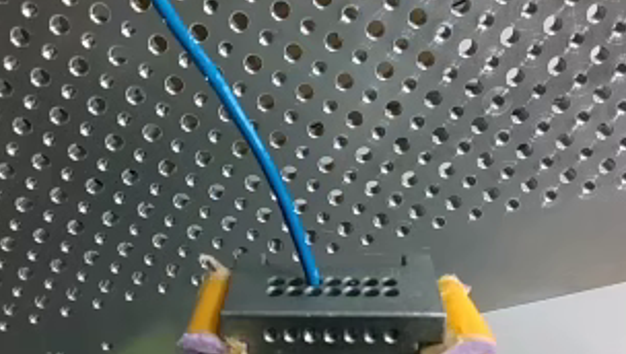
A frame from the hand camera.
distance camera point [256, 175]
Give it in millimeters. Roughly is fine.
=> roughly 325 millimeters
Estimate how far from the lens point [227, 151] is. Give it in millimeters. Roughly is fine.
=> roughly 319 millimeters
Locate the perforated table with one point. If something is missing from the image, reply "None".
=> [524, 93]
